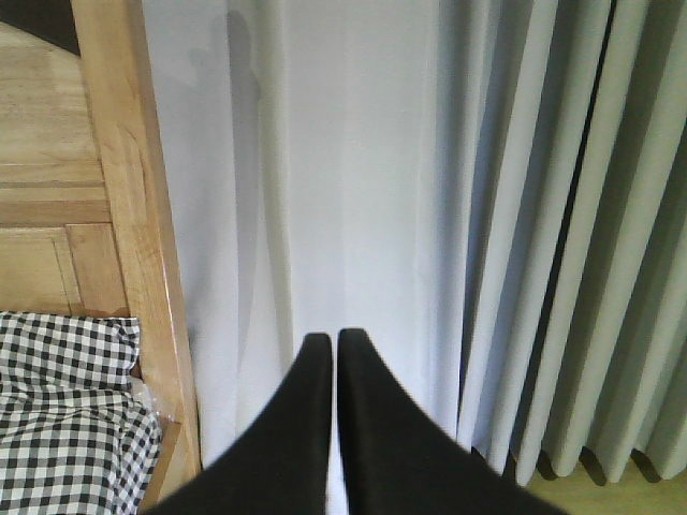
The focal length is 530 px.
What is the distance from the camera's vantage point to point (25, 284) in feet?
2.484

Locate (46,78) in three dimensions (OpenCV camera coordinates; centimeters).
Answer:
(-34.4, -18.8, 64.4)

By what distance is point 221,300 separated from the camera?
882mm

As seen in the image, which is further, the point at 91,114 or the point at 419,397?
the point at 419,397

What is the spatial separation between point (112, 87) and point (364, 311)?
0.500 meters

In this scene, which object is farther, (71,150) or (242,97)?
(242,97)

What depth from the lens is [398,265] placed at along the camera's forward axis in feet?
2.804

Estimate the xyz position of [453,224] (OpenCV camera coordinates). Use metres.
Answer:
(0.211, -0.018, 0.935)

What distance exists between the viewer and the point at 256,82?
76.3 cm

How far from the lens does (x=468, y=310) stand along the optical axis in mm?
1035

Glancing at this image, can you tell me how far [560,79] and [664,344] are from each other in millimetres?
575

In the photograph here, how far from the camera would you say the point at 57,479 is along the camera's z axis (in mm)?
590

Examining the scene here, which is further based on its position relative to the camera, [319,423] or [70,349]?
[70,349]

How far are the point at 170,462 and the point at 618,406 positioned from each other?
93.5cm

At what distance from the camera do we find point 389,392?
0.296ft

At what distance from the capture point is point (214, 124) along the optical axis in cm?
80.7

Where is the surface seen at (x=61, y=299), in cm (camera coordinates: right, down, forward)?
(-38.9, 9.3, 76.9)

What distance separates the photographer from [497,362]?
110.7 cm

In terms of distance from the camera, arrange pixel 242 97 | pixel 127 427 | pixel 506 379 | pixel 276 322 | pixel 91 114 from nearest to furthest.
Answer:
pixel 91 114 < pixel 127 427 < pixel 242 97 < pixel 276 322 < pixel 506 379

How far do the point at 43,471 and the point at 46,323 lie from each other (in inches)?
8.84

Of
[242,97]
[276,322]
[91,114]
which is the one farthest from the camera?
[276,322]

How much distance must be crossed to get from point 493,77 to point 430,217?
25.3 cm

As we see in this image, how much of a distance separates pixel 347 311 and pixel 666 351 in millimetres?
663
